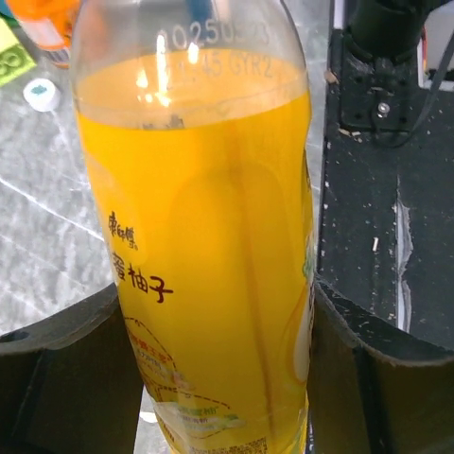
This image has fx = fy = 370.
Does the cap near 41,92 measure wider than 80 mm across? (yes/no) no
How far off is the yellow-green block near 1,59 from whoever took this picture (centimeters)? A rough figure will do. about 35 cm
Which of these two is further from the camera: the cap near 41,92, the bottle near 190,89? the cap
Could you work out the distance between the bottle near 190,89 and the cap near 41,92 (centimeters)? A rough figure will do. about 37 cm
